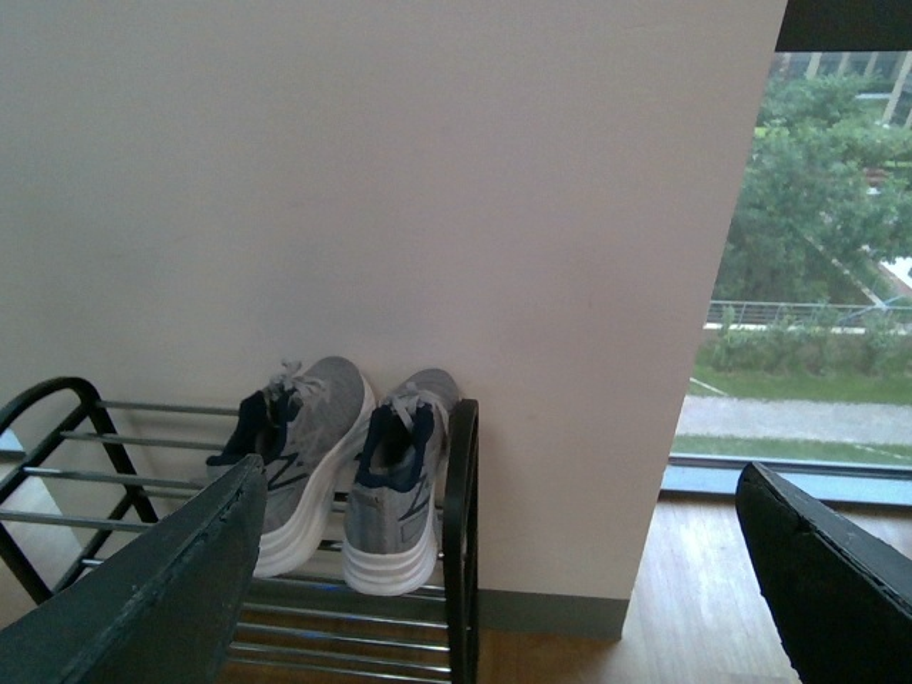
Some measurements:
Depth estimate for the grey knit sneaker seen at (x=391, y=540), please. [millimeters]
477 mm

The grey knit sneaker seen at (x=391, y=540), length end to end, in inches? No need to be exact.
9 in

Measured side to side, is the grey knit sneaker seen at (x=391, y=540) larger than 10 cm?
no

